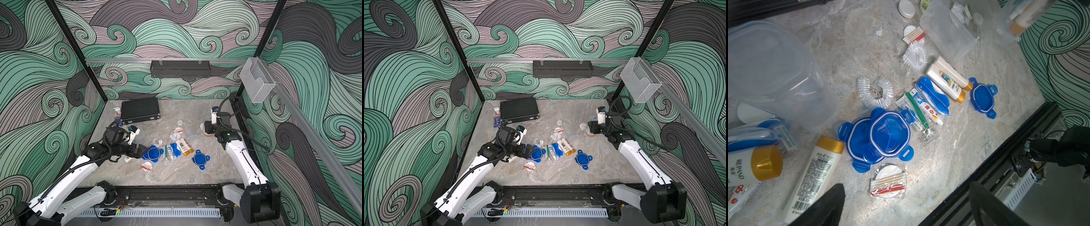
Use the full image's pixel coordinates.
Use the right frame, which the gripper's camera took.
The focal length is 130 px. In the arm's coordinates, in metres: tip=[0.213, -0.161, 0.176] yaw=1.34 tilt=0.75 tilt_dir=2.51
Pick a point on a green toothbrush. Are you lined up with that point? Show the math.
Green toothbrush: pixel (916, 109)
Going straight down, the gripper lands at: (877, 161)
Offset right in the picture ≈ 0.084 m
Offset up in the picture ≈ 0.101 m
Picture right, in the arm's axes = (cos(yaw), sin(yaw)) = (cos(1.34), sin(1.34)) = (0.229, 0.973)
Picture up, in the arm's axes = (-sin(yaw), cos(yaw)) = (-0.973, 0.229)
Move = offset right × picture right + offset up × picture up = 0.084 × (0.229, 0.973) + 0.101 × (-0.973, 0.229) = (-0.079, 0.105) m
New position = tip + move = (0.213, -0.161) + (-0.079, 0.105) = (0.134, -0.056) m
Distance to move = √((-0.079)² + 0.105²) = 0.131 m
Lined up (within 0.02 m)? 0.131 ≥ 0.02, so no
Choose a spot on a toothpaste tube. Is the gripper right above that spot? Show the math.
Toothpaste tube: pixel (928, 107)
Going straight down, the gripper lands at: (877, 161)
Offset right in the picture ≈ 0.114 m
Offset up in the picture ≈ 0.111 m
Picture right, in the arm's axes = (cos(yaw), sin(yaw)) = (cos(1.34), sin(1.34)) = (0.229, 0.973)
Picture up, in the arm's axes = (-sin(yaw), cos(yaw)) = (-0.973, 0.229)
Move = offset right × picture right + offset up × picture up = 0.114 × (0.229, 0.973) + 0.111 × (-0.973, 0.229) = (-0.082, 0.136) m
New position = tip + move = (0.213, -0.161) + (-0.082, 0.136) = (0.131, -0.025) m
Distance to move = √((-0.082)² + 0.136²) = 0.159 m
Lined up (within 0.02 m)? 0.159 ≥ 0.02, so no
